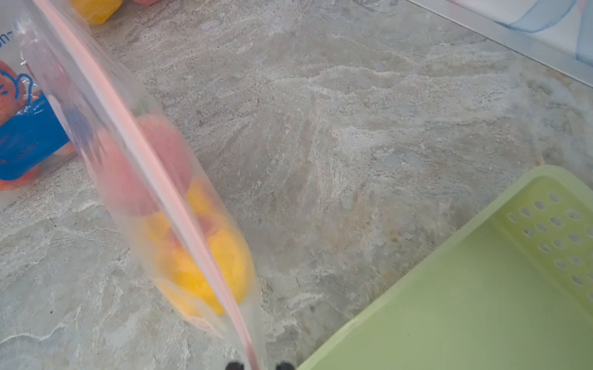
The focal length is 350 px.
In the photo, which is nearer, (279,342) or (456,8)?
(279,342)

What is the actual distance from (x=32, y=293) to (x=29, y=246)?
44mm

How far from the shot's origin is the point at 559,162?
354 millimetres

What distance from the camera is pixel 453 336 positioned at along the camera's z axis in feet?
0.999

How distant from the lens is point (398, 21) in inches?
16.05

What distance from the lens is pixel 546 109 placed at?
372 millimetres

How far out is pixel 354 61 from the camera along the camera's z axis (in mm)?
392

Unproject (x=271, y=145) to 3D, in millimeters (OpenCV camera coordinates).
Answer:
(-28, -38, 360)

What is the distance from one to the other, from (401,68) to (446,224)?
162 mm

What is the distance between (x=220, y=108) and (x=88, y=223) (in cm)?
17.4

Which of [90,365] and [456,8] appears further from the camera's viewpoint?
[456,8]

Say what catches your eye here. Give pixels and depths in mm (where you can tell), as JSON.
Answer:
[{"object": "yellow fruit", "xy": [233, 262]}, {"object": "pink zipper", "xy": [110, 89]}, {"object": "light green perforated basket", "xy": [489, 359], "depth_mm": 299}]

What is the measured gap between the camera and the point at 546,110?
0.372 metres

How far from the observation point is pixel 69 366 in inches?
11.62

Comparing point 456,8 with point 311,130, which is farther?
point 456,8

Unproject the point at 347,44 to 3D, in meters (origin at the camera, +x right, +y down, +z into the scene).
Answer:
(0.054, -0.147, 0.398)

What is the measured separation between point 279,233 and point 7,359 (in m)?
0.272

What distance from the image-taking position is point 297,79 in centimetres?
38.5
